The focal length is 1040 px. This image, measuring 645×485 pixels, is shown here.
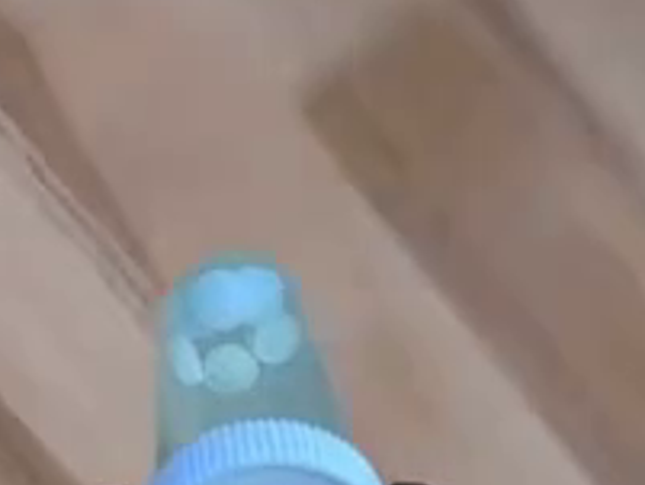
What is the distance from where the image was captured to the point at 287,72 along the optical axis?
192 millimetres

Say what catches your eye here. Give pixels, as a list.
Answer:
- clear bottle (232,354)

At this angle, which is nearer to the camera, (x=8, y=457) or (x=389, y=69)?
(x=389, y=69)

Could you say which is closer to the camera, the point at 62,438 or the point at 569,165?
the point at 569,165

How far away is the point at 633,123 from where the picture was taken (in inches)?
7.59

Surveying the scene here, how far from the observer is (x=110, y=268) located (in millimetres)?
205

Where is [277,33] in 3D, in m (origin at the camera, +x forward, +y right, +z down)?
(0.190, -0.009, -0.037)

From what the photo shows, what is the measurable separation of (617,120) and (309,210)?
0.183 ft

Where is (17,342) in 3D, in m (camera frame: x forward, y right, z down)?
(0.210, -0.064, 0.021)

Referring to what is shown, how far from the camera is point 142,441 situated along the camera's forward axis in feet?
0.709

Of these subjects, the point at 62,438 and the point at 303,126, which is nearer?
the point at 303,126

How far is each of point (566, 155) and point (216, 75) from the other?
6.4cm

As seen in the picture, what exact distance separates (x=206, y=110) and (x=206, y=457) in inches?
4.34

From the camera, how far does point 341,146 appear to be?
19.6 cm

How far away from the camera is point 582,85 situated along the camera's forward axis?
0.627 feet

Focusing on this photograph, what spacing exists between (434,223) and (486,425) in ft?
0.143

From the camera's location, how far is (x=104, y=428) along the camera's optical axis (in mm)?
216

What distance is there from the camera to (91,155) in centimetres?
19.8
